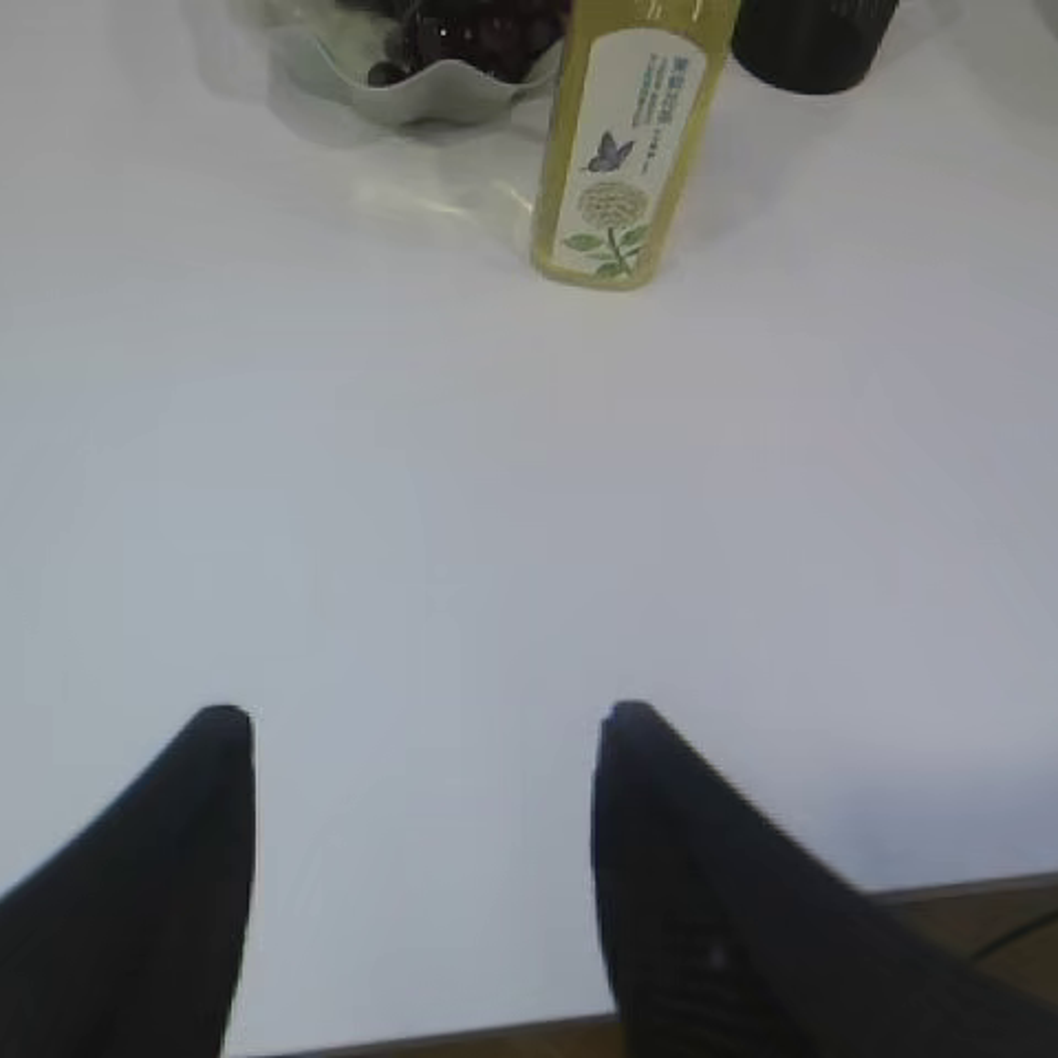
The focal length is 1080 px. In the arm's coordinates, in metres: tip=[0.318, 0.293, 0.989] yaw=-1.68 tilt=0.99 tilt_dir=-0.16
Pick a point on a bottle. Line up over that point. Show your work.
Bottle: pixel (642, 65)
Going straight down, the gripper lands: below the picture
Offset right in the picture ≈ 0.085 m
Offset up in the picture ≈ 0.293 m
Picture right, in the arm's axes = (cos(yaw), sin(yaw)) = (cos(-1.68), sin(-1.68)) = (-0.109, -0.994)
Picture up, in the arm's axes = (-sin(yaw), cos(yaw)) = (0.994, -0.109)
Move = offset right × picture right + offset up × picture up = 0.085 × (-0.109, -0.994) + 0.293 × (0.994, -0.109) = (0.282, -0.116) m
Goal = tip + move = (0.318, 0.293) + (0.282, -0.116) = (0.600, 0.177) m
Distance to move = √(0.282² + (-0.116)²) = 0.305 m
Lined up before moving (within 0.02 m)? 0.305 ≥ 0.02, so no
